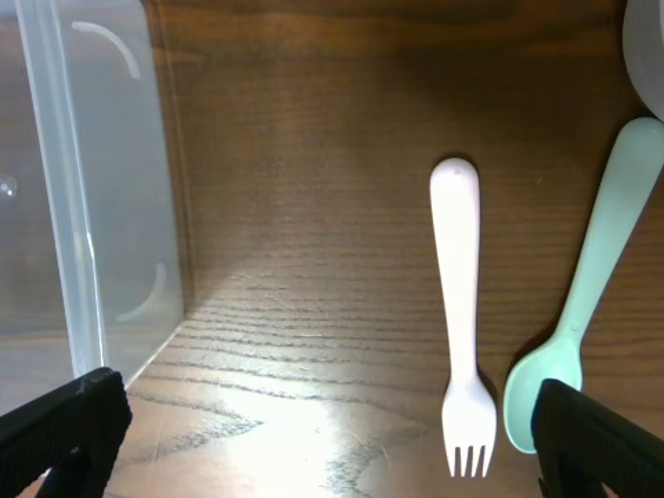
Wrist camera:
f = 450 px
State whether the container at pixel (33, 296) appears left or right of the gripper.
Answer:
left
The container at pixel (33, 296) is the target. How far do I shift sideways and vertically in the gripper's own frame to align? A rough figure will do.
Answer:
left 15 cm, down 5 cm
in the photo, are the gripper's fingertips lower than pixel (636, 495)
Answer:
no
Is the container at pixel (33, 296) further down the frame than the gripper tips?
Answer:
no
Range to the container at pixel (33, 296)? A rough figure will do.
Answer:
24 cm
